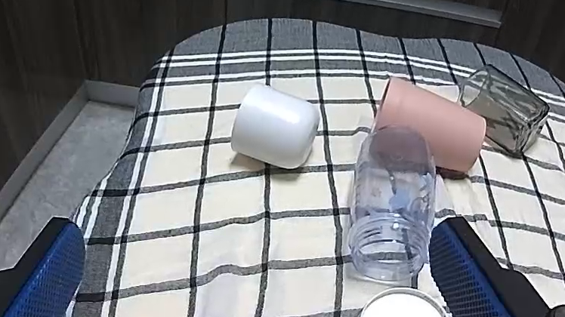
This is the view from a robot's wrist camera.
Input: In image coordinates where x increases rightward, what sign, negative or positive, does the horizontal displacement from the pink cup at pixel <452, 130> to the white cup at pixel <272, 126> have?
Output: negative
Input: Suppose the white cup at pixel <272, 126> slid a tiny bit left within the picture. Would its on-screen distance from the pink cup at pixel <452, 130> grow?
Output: yes
